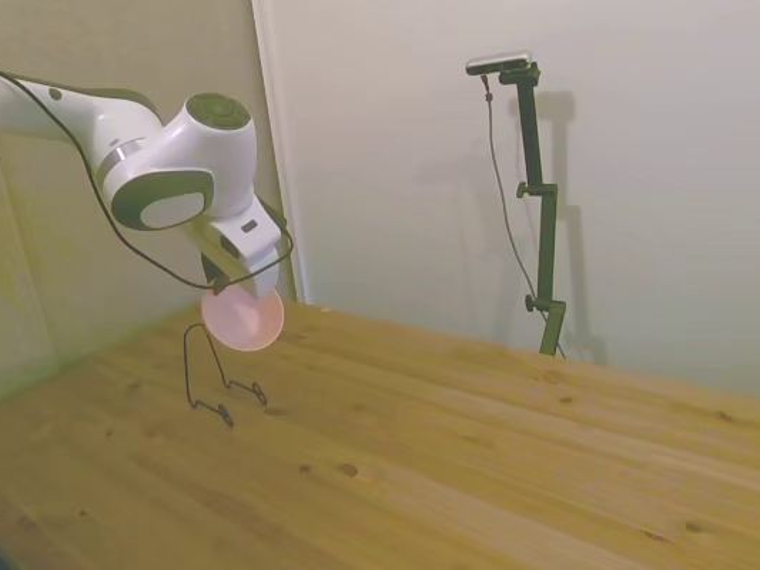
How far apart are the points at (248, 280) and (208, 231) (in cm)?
8.9
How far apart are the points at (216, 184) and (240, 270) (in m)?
0.151
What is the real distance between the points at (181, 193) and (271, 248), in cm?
16.6
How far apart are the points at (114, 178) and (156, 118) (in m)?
0.103
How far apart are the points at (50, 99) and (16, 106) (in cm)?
3.6
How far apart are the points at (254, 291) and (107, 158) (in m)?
0.252
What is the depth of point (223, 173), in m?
0.621
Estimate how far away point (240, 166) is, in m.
0.625
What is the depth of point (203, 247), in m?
0.780
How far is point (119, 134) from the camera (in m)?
0.605
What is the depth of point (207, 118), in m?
0.588
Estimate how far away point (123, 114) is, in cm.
62.3
